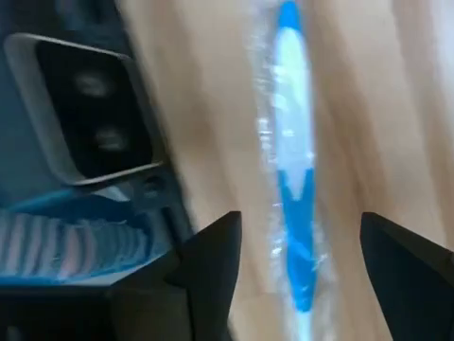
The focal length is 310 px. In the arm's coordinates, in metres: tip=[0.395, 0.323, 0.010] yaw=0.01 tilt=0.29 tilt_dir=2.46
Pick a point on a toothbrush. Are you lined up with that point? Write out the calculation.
Toothbrush: pixel (292, 99)
Where the gripper would land: (304, 219)
Gap right in the picture ≈ -0.005 m
Gap up in the picture ≈ 0.043 m
Picture right, in the arm's axes = (cos(yaw), sin(yaw)) = (cos(0.01), sin(0.01)) = (1.000, 0.010)
Picture up, in the arm's axes = (-sin(yaw), cos(yaw)) = (-0.010, 1.000)
Move = gap right * picture right + gap up * picture up = -0.005 * (1.000, 0.010) + 0.043 * (-0.010, 1.000) = (-0.005, 0.043) m
Target = tip + move = (0.395, 0.323) + (-0.005, 0.043) = (0.390, 0.366) m
Distance to move = sqrt((-0.005)^2 + 0.043^2) = 0.043 m
Lined up (within 0.02 m)? 0.043 >= 0.02, so no
